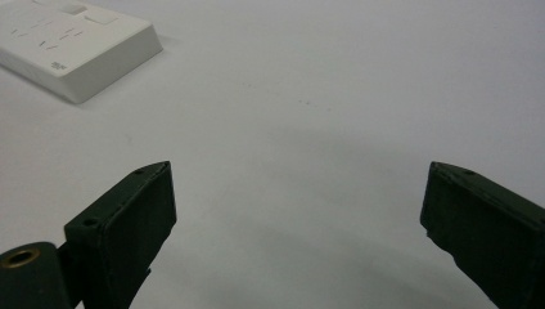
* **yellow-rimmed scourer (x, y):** Not visible.
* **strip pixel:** (77,49)
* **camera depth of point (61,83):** 19.1cm.
